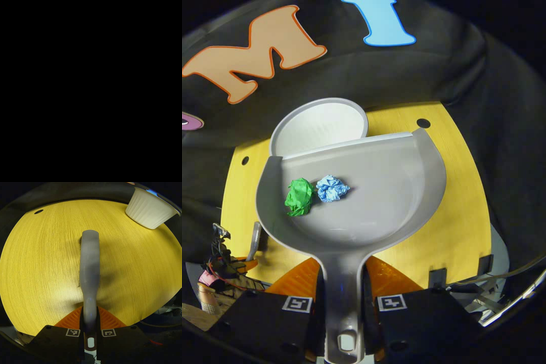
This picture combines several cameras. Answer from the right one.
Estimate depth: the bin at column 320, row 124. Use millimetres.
It's roughly 395 mm from the lens.
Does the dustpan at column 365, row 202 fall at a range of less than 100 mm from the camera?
No.
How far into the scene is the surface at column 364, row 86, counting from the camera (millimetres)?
Estimated at 480 mm.
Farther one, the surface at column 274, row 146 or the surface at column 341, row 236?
The surface at column 274, row 146 is farther.
